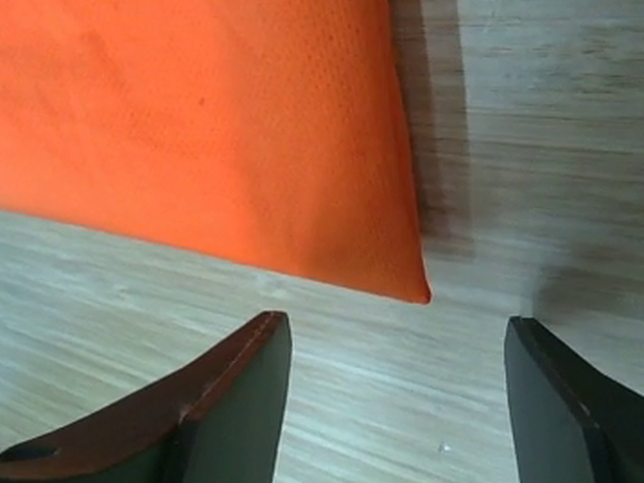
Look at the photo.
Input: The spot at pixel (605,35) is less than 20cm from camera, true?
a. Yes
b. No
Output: a.
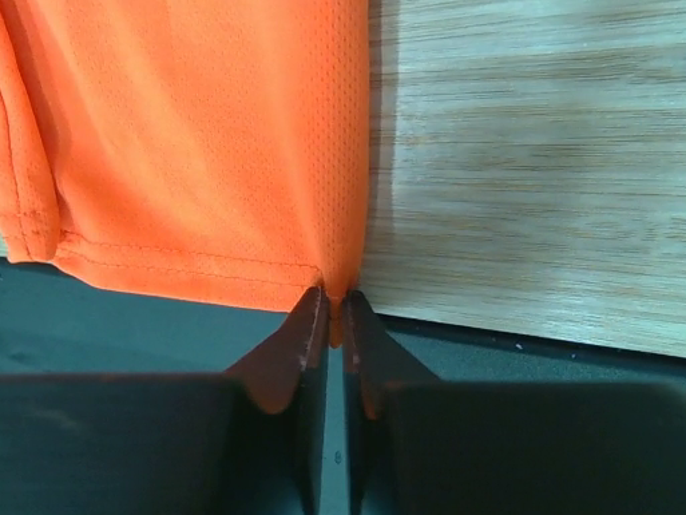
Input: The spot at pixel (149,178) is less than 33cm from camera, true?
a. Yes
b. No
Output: a.
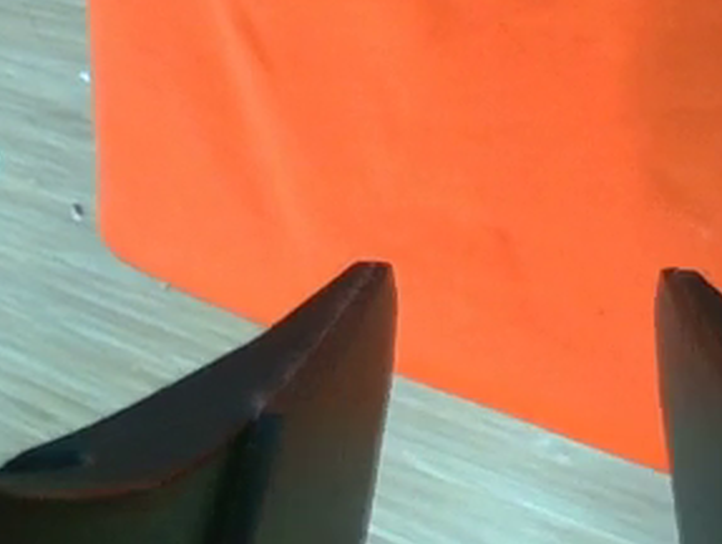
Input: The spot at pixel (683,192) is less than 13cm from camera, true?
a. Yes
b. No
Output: b.
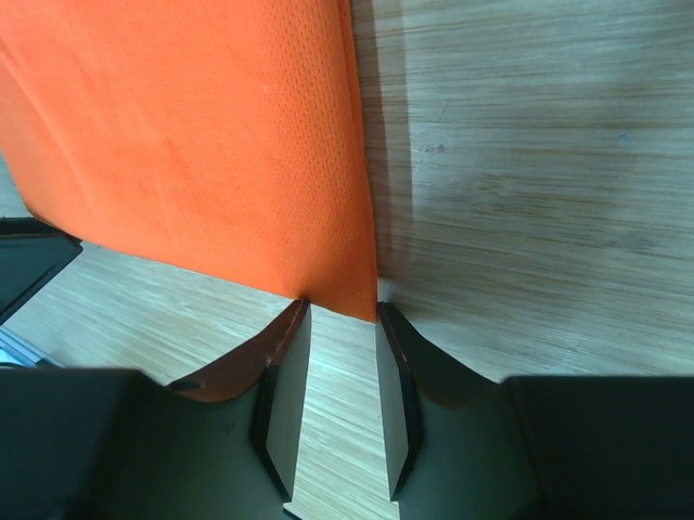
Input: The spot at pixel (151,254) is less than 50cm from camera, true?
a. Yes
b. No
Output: a.
